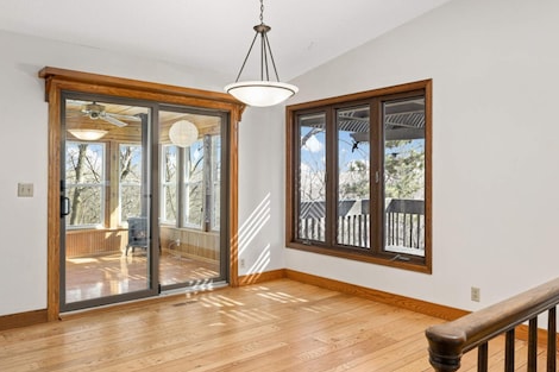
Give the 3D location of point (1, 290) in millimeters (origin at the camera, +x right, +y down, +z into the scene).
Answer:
(-2250, 849, 3471)

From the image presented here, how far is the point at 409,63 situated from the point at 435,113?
0.56 metres

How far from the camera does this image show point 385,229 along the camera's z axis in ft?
15.3

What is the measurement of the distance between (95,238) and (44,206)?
0.63 m

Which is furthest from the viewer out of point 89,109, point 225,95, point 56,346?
point 225,95

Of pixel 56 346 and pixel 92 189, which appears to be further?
pixel 92 189

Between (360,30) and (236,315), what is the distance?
9.62 feet

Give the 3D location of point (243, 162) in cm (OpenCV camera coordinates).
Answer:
(-43, -28, 520)

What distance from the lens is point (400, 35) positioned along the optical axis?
4.37 meters

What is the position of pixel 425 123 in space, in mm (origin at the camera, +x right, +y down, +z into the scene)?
(1342, -588, 4267)

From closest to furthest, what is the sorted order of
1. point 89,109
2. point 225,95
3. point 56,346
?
point 56,346 → point 89,109 → point 225,95

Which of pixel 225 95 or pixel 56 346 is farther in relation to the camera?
pixel 225 95

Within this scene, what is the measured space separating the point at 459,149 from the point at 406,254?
1163 mm

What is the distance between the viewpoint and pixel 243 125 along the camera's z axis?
5.19 m

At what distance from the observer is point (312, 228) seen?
5.46 metres

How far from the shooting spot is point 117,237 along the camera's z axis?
14.1ft

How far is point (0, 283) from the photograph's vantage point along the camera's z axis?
11.4 ft

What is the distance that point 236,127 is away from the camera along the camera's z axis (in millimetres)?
5060

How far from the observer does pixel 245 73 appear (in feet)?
16.8

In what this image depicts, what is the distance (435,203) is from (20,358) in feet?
11.7

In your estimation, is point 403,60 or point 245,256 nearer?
point 403,60

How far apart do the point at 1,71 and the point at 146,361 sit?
255 centimetres

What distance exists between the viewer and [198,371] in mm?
2879
